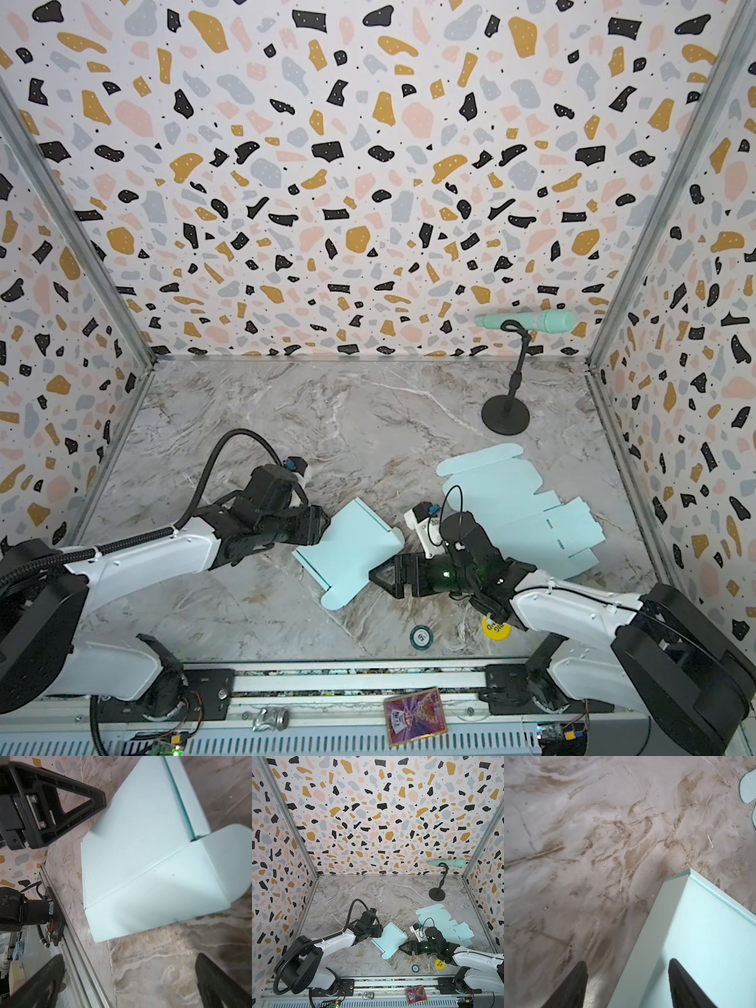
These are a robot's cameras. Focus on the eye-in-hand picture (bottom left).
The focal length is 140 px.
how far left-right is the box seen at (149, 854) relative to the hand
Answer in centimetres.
1.7 cm to the right.
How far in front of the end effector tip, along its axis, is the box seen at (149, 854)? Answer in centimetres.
4.4 cm.
